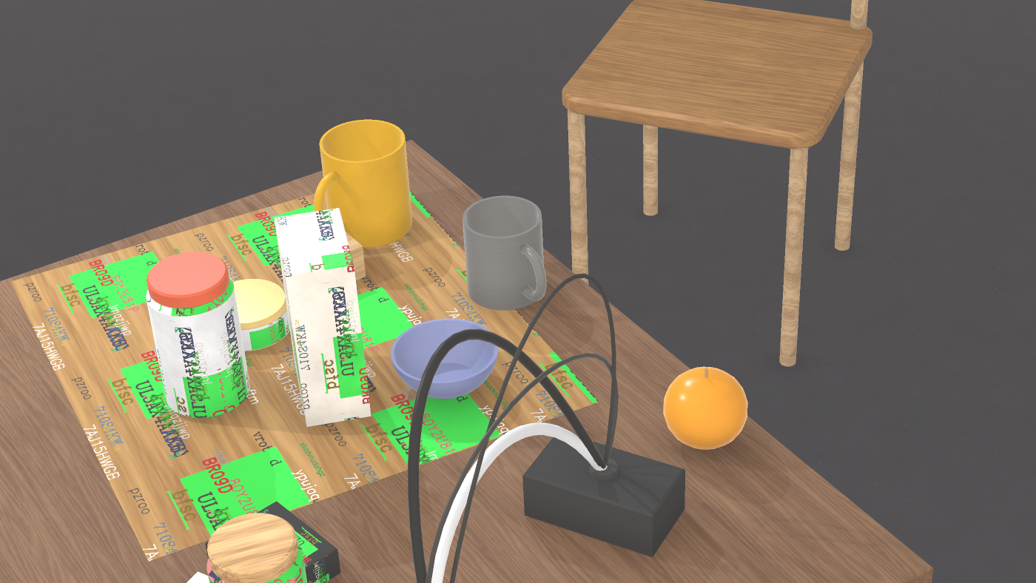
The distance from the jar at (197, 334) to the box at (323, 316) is 0.12m.
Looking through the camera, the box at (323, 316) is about 1.61m away.
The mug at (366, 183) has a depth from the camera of 1.88m.
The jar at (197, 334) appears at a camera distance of 1.63m.
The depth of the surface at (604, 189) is 3.59m.
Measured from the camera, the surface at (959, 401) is 3.00m away.
